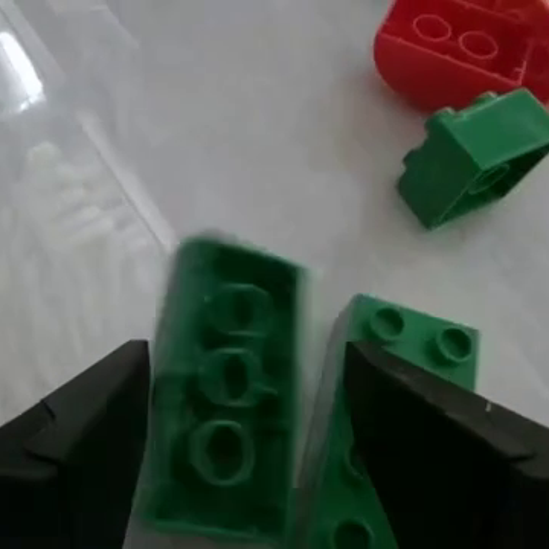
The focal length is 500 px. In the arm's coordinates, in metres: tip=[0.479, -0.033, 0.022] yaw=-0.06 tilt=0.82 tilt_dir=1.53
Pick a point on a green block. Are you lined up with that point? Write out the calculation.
Green block: pixel (490, 139)
Going straight down, the gripper lands at: (250, 364)
Error right in the image ≈ 0.067 m
Error up in the image ≈ 0.060 m
Image right, in the arm's axes = (cos(yaw), sin(yaw)) = (cos(-0.06), sin(-0.06)) = (0.998, -0.060)
Image up, in the arm's axes = (-sin(yaw), cos(yaw)) = (0.060, 0.998)
Move = error right * image right + error up * image up = 0.067 * (0.998, -0.060) + 0.060 * (0.060, 0.998) = (0.070, 0.056) m
Target = tip + move = (0.479, -0.033) + (0.070, 0.056) = (0.549, 0.023) m
Distance to move = sqrt(0.070^2 + 0.056^2) = 0.090 m
Lined up (within 0.02 m)? 0.090 >= 0.02, so no
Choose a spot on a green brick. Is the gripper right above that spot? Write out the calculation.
Green brick: pixel (342, 520)
Going straight down, the gripper lands at: (250, 364)
Error right in the image ≈ 0.018 m
Error up in the image ≈ -0.032 m
Image right, in the arm's axes = (cos(yaw), sin(yaw)) = (cos(-0.06), sin(-0.06)) = (0.998, -0.060)
Image up, in the arm's axes = (-sin(yaw), cos(yaw)) = (0.060, 0.998)
Move = error right * image right + error up * image up = 0.018 * (0.998, -0.060) + (-0.032) * (0.060, 0.998) = (0.016, -0.033) m
Target = tip + move = (0.479, -0.033) + (0.016, -0.033) = (0.495, -0.066) m
Distance to move = sqrt(0.016^2 + (-0.033)^2) = 0.037 m
Lined up (within 0.02 m)? 0.037 >= 0.02, so no
